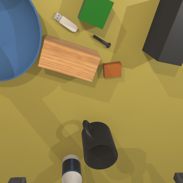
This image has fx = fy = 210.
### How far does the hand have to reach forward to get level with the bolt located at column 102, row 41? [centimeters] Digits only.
32.9

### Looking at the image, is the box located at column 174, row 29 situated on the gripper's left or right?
right

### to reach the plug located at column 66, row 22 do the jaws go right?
No.

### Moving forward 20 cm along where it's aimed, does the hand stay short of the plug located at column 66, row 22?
Yes.

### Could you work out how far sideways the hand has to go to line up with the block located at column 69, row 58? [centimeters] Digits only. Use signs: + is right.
-1.4

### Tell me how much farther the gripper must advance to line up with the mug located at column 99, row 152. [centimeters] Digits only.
30.8

